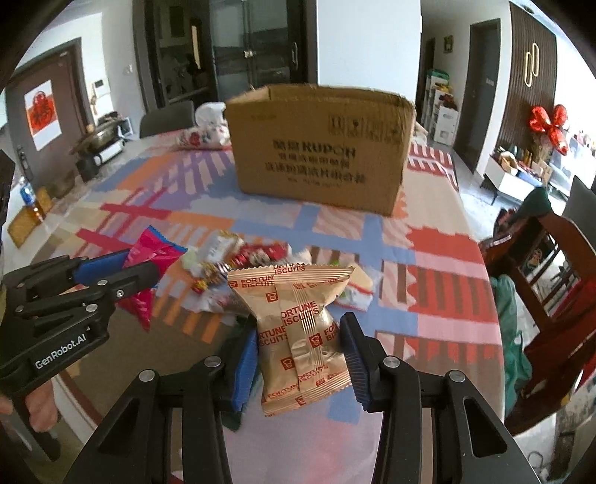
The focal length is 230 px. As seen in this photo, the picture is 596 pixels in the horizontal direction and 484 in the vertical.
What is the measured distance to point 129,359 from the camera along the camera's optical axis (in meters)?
0.168

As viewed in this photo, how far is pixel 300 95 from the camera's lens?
0.322 m

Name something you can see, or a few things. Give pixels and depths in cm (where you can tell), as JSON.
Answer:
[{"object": "chair", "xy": [562, 239]}, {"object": "cloth", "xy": [440, 261], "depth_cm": 24.2}, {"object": "box", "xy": [320, 149], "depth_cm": 25.3}]

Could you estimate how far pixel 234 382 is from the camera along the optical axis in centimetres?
6.8

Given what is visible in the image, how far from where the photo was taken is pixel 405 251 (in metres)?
0.253

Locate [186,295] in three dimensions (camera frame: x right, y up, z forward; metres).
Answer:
(-0.123, -0.042, 0.222)

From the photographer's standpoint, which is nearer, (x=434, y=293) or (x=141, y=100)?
(x=434, y=293)

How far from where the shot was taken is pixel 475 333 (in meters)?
0.175

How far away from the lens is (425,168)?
414mm

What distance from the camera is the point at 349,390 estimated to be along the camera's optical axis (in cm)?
15.7

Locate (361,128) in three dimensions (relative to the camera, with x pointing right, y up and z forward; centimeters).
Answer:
(6.6, 14.0, 21.8)

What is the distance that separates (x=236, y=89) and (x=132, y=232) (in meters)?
1.593

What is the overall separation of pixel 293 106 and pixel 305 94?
147 millimetres

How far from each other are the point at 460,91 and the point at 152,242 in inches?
152.72

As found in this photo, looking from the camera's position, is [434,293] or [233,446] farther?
[434,293]

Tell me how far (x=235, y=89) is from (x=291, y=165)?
1607 mm

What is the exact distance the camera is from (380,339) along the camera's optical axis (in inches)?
7.30

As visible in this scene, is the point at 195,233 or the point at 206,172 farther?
the point at 206,172
